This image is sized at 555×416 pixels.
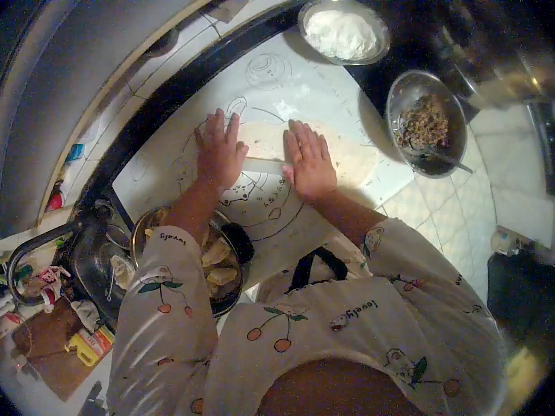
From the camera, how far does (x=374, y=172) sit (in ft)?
1.400

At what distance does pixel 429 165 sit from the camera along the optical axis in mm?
405

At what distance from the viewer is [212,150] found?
405 millimetres

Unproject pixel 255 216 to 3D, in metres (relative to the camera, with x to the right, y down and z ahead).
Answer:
(-0.048, 0.017, 0.458)

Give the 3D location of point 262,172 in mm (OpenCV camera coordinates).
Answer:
(-31, -74, 442)

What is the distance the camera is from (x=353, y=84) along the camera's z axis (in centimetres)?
38.9

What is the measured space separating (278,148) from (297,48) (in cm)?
24.1

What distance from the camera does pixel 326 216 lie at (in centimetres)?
40.2

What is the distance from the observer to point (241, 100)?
0.410 meters

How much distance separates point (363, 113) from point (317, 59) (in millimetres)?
159

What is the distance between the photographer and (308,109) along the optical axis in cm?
40.9

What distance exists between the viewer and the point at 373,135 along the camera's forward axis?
1.339 feet

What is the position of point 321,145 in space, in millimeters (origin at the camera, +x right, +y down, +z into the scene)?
(83, -118, 384)

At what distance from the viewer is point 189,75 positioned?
1.171ft

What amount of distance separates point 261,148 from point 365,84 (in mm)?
282

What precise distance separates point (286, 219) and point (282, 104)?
0.811 feet

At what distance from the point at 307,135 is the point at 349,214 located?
0.166 meters
